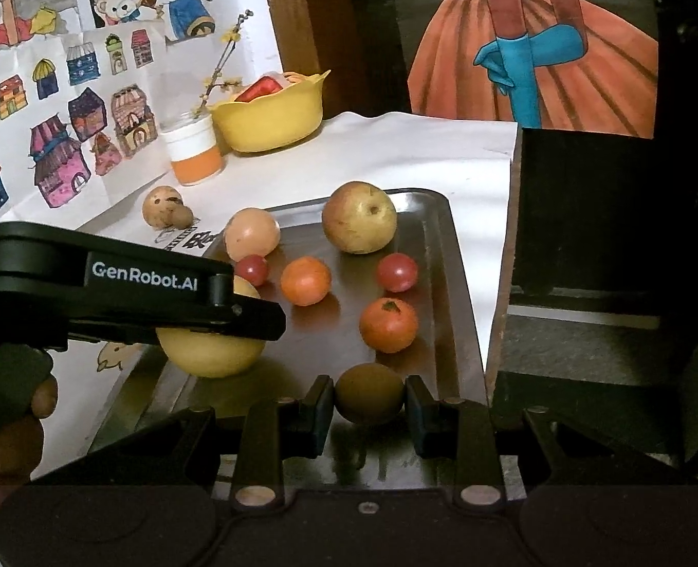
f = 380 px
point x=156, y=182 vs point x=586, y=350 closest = point x=156, y=182
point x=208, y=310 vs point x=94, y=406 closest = point x=208, y=310
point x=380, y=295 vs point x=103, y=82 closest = point x=380, y=295
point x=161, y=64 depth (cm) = 49.1
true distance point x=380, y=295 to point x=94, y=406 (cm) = 20.9
